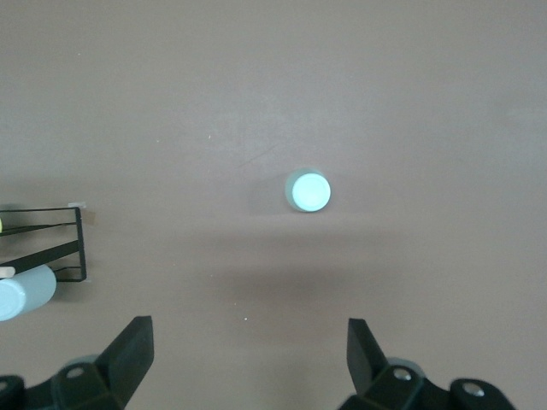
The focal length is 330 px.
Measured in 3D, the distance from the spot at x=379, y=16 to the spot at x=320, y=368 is 24.3 inches.
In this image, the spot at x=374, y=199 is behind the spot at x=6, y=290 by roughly 5.5 inches.
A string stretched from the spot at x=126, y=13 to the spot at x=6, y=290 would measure 18.0 inches.
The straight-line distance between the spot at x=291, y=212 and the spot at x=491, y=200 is 13.7 inches.
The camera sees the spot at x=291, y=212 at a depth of 22.5 inches.
